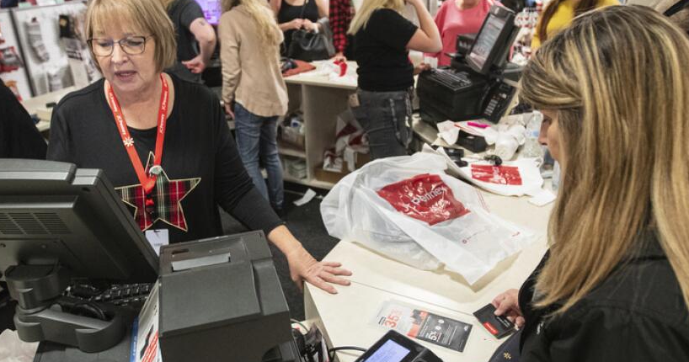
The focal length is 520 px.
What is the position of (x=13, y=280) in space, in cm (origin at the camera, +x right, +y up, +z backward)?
(-51, -15, -75)

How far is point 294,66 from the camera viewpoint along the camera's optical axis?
3.68 m

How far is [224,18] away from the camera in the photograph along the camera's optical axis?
9.13 feet

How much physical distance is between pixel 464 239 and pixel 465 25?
8.35 feet

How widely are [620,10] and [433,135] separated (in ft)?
6.67

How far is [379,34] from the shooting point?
264 cm

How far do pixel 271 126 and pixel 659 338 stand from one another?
2.70 meters

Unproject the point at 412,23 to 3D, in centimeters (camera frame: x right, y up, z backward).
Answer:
(32, 77, -261)

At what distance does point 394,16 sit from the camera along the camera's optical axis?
8.45 ft

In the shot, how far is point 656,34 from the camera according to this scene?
0.75 m

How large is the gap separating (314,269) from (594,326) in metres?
0.85

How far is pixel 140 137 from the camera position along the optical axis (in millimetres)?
1276

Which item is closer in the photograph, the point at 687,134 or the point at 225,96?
the point at 687,134

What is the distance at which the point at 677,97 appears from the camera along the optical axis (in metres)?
0.72

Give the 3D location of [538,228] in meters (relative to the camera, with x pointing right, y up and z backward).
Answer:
(0.63, -0.16, -1.78)

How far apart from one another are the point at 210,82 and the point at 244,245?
3086 millimetres

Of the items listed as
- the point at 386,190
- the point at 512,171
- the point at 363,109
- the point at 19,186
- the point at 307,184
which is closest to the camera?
the point at 19,186

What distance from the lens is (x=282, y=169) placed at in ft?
12.6

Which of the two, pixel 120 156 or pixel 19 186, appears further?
pixel 120 156

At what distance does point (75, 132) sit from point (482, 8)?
319cm

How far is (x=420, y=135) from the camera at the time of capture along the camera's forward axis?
114 inches

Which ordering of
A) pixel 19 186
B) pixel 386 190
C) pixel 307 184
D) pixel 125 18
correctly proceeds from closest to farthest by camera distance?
pixel 19 186 < pixel 125 18 < pixel 386 190 < pixel 307 184
